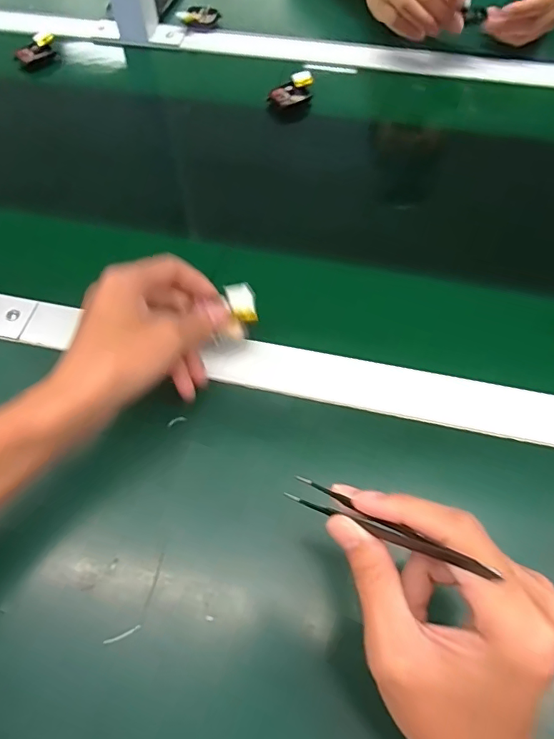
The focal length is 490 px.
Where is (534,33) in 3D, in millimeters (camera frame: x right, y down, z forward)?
(292, -381, 555)

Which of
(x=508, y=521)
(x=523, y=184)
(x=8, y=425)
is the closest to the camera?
(x=8, y=425)

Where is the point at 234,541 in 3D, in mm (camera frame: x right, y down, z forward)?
(-28, 113, 328)

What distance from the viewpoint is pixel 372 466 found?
35.7 cm

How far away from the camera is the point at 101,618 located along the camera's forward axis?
303 mm

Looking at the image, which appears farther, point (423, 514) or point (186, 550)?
point (186, 550)

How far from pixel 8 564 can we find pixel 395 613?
0.821 feet

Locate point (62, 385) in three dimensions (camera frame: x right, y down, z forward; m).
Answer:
(-0.123, 0.009, 0.279)

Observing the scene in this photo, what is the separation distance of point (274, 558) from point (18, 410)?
0.595 feet

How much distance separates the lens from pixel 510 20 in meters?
0.537

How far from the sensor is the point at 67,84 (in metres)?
0.593

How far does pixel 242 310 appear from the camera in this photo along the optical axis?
1.187 ft

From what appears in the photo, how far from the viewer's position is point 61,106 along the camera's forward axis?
58.1cm

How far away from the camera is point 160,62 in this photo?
2.046 feet

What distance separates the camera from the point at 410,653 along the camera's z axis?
218mm

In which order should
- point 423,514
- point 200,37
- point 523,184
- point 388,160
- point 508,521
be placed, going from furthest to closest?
point 388,160 > point 523,184 > point 200,37 > point 508,521 > point 423,514

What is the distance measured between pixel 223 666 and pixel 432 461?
18.9cm

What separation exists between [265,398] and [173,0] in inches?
22.43

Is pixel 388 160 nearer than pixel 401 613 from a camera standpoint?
No

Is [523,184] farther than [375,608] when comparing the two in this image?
Yes

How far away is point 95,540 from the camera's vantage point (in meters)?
0.323

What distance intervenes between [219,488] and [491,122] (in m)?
0.567

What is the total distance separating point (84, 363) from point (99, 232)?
313 mm
